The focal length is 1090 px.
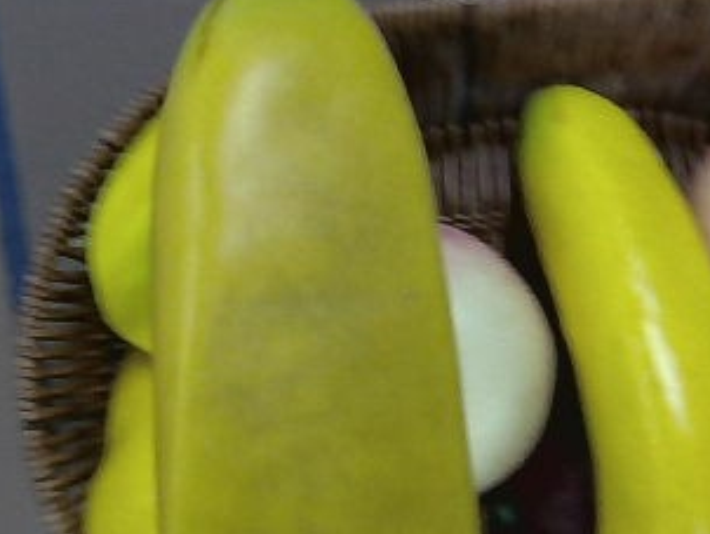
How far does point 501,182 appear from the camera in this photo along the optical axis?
36.7cm

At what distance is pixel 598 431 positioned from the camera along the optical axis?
0.970 feet

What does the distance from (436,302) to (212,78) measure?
1.57 inches

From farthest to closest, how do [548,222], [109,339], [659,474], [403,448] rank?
1. [109,339]
2. [548,222]
3. [659,474]
4. [403,448]

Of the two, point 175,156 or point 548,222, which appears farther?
point 548,222

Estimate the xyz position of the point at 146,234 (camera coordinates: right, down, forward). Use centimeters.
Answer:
(-5.7, -0.9, 29.6)

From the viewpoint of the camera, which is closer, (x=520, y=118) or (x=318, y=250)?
(x=318, y=250)

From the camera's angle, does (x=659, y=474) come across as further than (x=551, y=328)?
No

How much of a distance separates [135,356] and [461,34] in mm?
139

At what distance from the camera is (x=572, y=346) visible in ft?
1.011

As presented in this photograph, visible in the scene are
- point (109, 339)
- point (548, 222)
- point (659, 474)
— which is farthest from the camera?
point (109, 339)

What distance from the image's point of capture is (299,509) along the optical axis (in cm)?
12.6

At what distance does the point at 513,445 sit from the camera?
0.305 meters

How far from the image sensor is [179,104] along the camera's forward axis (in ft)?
0.463

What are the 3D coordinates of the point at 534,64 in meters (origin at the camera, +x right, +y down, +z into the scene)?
(0.055, -0.063, 0.348)

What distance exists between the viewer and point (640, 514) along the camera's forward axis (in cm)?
28.3

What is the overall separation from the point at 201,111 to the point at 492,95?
232mm

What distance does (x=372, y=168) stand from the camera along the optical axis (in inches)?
5.37

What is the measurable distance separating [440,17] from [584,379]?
113mm

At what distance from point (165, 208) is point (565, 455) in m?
0.214

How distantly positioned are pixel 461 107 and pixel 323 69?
22.7 cm

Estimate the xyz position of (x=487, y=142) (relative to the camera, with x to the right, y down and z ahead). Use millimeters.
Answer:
(43, -41, 366)

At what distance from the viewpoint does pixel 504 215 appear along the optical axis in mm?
367
